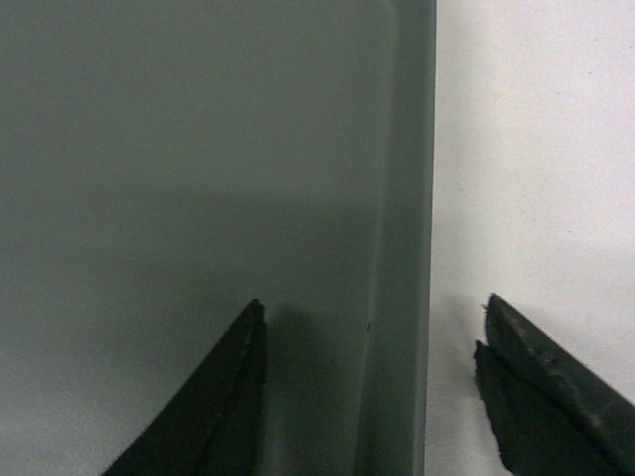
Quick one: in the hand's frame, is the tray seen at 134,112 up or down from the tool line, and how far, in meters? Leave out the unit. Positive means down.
-0.024
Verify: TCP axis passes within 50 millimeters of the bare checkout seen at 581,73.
no
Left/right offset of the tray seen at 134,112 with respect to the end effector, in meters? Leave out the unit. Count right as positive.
-0.057
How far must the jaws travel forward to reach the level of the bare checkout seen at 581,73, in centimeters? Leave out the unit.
6.1
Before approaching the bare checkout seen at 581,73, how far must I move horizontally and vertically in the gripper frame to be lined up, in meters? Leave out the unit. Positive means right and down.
[0.060, -0.030]
